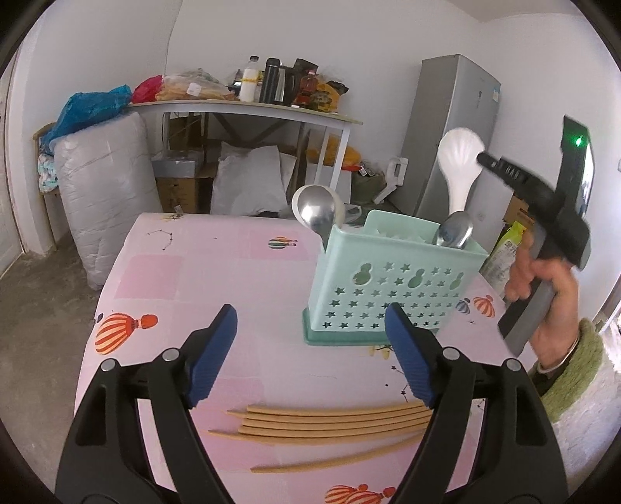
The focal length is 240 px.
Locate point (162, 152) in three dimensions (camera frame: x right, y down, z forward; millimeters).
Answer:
(-905, -569, 1149)

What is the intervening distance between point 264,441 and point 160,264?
271 millimetres

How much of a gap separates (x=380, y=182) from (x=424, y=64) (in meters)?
1.361

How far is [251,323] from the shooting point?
0.840 ft

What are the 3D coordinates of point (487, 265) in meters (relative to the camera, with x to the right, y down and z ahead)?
(1.132, 0.122, 1.235)

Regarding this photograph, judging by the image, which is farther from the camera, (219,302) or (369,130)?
(369,130)

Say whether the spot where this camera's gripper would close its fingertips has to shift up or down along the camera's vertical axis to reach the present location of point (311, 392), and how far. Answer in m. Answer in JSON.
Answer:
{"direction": "down", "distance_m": 0.105}

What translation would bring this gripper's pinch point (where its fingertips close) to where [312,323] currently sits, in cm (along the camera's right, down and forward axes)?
(0.1, 4.3, 10.1)

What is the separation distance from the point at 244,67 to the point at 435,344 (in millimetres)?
2332

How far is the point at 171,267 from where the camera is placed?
0.297 meters

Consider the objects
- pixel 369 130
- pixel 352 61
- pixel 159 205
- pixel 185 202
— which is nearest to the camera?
pixel 159 205

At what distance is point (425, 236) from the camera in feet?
0.815

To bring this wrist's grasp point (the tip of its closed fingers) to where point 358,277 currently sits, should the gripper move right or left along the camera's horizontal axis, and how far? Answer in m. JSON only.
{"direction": "right", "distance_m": 0.038}

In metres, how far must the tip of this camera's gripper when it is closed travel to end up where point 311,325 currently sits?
0.114

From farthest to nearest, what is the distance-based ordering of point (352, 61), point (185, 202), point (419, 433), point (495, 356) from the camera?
point (352, 61)
point (185, 202)
point (495, 356)
point (419, 433)

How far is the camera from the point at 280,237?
433 millimetres

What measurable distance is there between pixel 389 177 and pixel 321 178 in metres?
0.833

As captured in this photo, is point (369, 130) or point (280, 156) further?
point (369, 130)

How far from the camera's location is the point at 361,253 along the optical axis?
0.600ft

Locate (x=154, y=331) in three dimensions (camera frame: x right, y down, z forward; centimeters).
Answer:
(-17.1, 9.2, 20.5)

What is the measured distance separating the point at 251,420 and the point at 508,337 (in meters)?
0.249

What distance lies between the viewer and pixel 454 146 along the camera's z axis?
0.246 m

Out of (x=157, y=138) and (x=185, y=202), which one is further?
(x=157, y=138)

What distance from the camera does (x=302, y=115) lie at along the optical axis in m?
0.867

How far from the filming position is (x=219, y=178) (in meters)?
1.255

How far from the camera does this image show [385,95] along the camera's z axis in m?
1.868

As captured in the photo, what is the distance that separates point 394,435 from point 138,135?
3.565 feet
